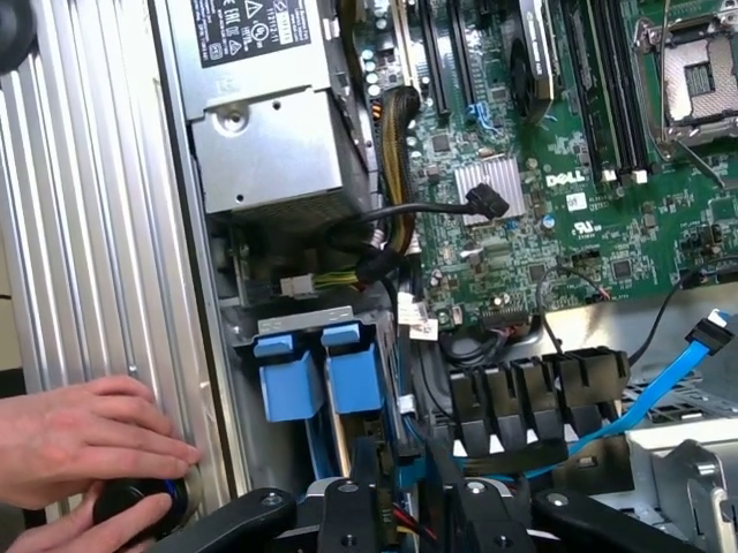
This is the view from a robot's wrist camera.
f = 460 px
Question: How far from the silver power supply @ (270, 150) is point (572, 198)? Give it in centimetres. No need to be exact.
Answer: My estimate is 23 cm.

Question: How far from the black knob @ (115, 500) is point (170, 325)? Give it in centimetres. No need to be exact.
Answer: My estimate is 14 cm.

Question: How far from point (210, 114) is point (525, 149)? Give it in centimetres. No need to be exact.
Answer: My estimate is 23 cm.

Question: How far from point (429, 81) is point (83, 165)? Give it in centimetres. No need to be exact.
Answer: My estimate is 31 cm.

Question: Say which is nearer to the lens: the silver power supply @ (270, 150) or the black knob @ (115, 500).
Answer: The silver power supply, I think.

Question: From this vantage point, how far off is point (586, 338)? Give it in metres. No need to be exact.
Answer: The depth is 0.34 m.

